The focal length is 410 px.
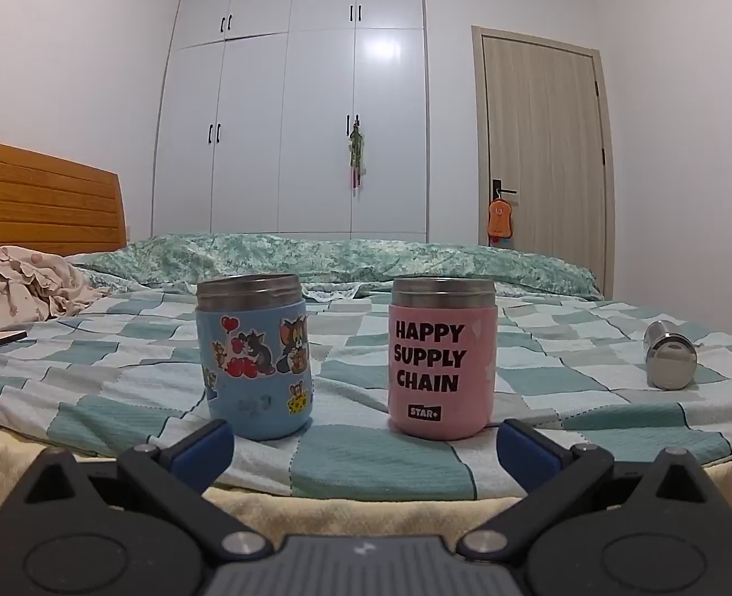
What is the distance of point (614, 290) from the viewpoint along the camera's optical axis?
2.383 m

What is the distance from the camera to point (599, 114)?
7.454 ft

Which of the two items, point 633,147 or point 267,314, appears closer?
point 267,314

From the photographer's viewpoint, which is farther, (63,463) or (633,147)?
(633,147)

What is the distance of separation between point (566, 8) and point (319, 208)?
7.672 feet

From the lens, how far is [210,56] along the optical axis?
2.307 m

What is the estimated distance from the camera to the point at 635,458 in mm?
211

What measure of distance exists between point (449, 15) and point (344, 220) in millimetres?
1574

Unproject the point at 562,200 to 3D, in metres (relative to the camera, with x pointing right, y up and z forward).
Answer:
(1.225, 0.618, 2.343)

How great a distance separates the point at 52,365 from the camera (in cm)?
39.6

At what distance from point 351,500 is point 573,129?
277.0 cm

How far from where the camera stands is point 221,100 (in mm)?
2340

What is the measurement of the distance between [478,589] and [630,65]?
2.943 metres

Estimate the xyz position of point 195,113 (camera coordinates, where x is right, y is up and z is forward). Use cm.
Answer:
(-110.2, 120.7, 235.4)

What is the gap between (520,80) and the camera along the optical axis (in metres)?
2.274

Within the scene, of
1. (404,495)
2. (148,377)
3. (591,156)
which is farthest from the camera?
(591,156)

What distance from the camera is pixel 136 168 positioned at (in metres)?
2.192

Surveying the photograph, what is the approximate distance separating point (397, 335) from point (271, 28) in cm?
276.3

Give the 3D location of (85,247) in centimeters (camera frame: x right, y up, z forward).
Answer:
(-130.7, 25.2, 160.9)

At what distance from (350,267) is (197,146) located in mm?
1780

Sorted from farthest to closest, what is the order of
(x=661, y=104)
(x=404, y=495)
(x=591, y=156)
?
(x=591, y=156), (x=661, y=104), (x=404, y=495)

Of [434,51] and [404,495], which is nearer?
[404,495]

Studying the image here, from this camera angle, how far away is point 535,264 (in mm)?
1241
